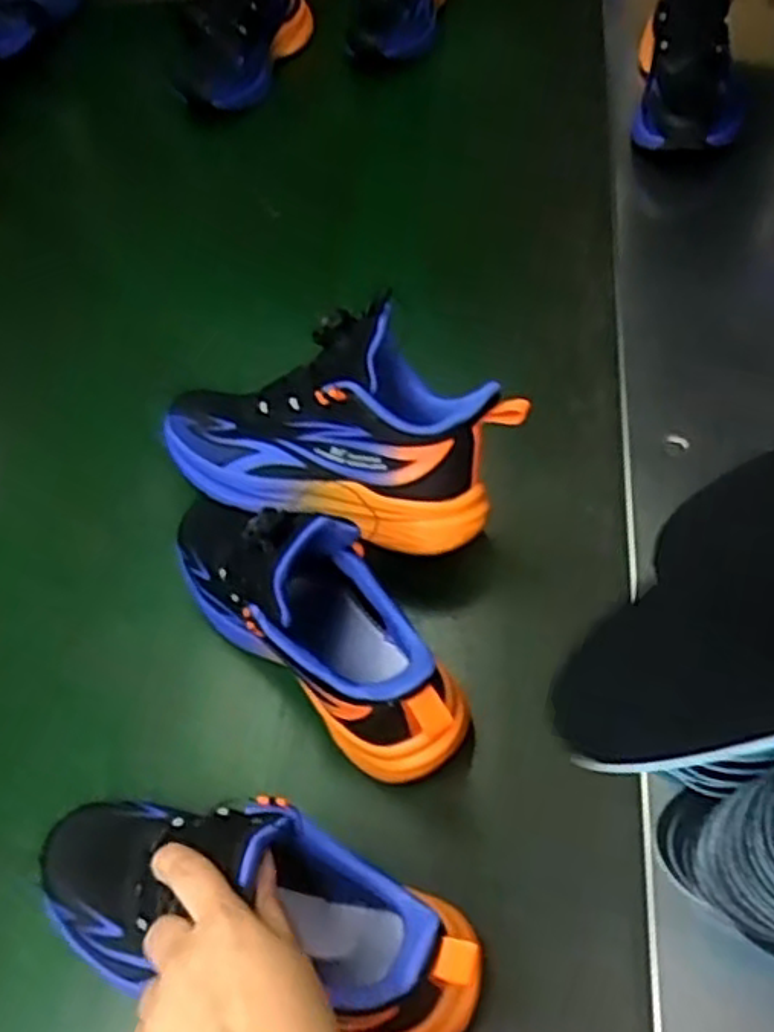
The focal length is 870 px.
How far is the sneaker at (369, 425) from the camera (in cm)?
59.1
